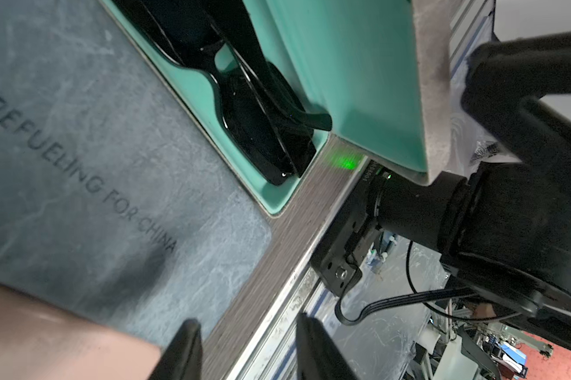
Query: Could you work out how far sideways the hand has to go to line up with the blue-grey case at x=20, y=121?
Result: Left: 5.1 centimetres.
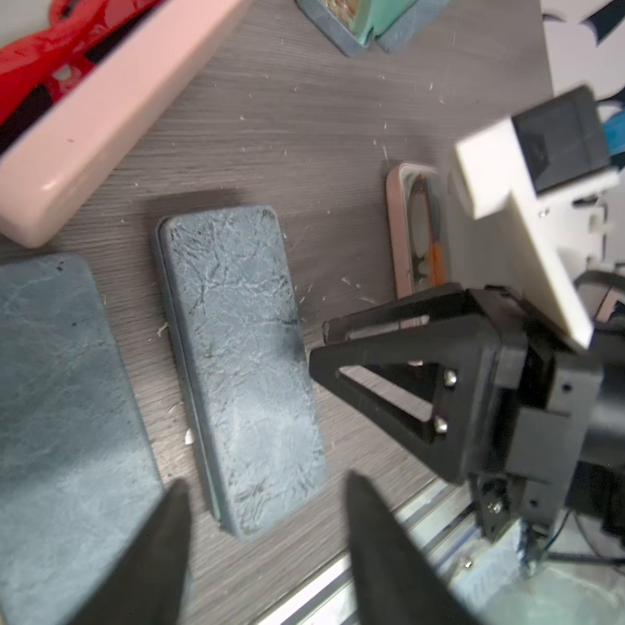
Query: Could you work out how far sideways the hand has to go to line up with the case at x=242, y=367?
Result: Left: 1.0 centimetres.
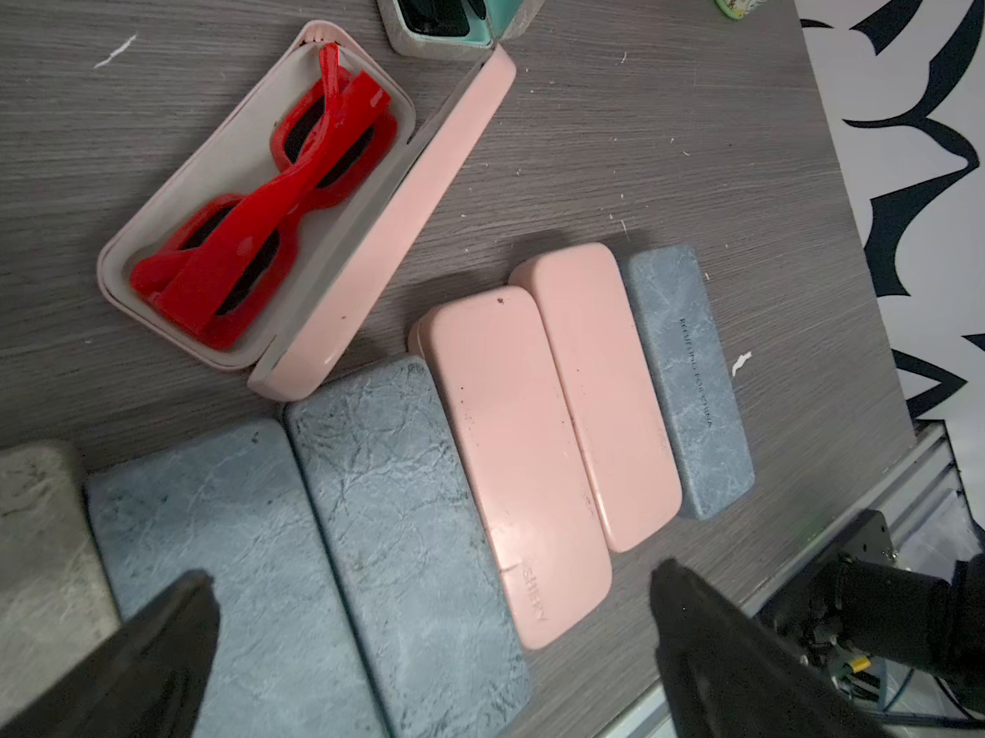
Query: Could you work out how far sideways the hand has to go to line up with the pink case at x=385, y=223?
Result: Left: 1.4 centimetres.
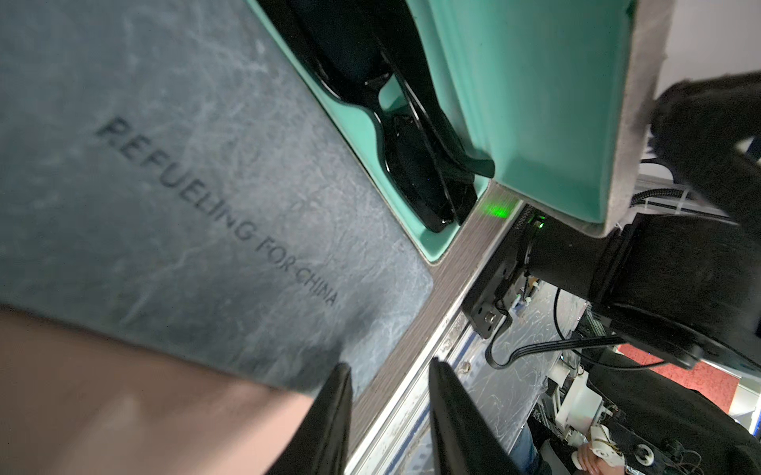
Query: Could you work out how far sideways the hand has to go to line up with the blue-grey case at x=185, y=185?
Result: Left: 4.0 centimetres.
